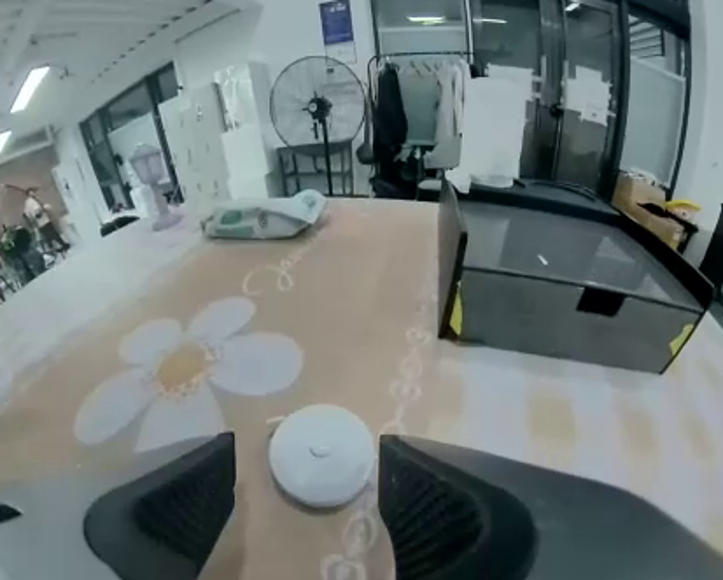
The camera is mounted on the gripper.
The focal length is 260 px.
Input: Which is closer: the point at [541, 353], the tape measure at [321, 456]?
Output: The tape measure at [321, 456]
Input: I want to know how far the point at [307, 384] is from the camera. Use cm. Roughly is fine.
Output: Roughly 16 cm
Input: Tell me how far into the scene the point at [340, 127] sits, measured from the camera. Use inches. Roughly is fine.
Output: Roughly 101 in
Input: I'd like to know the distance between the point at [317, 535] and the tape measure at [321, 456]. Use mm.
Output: Roughly 38 mm
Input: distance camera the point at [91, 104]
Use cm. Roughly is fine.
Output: Roughly 272 cm
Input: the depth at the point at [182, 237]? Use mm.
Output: Roughly 410 mm
